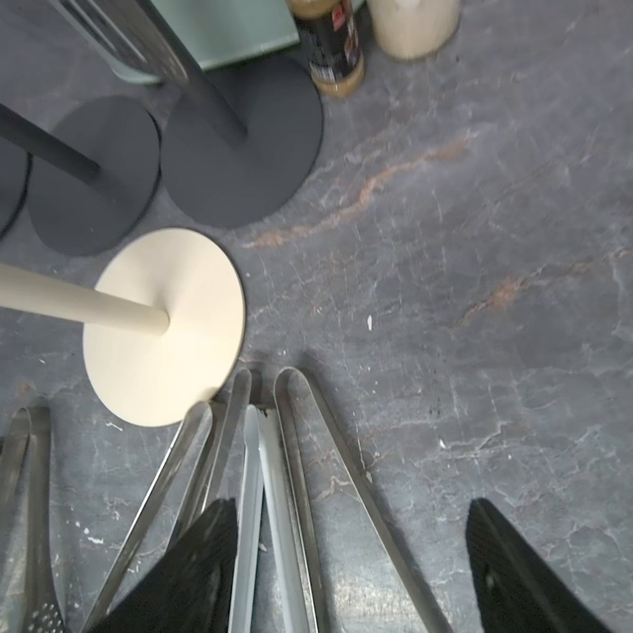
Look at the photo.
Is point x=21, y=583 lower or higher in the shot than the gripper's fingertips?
Point x=21, y=583 is lower in the shot.
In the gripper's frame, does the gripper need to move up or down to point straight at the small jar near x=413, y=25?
Move up.
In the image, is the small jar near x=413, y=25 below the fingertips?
No.
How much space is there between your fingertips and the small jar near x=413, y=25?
Distance is 274 mm.
